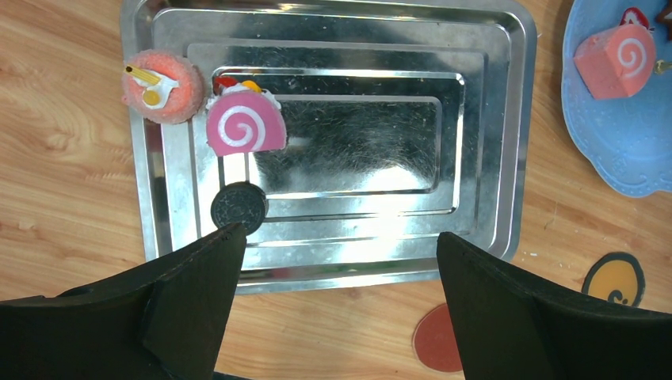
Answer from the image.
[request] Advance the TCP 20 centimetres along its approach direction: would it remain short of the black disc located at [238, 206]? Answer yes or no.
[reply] no
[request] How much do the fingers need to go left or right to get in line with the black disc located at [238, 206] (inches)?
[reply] left: 3.5 inches
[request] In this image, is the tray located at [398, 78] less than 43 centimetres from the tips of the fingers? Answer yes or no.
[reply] yes
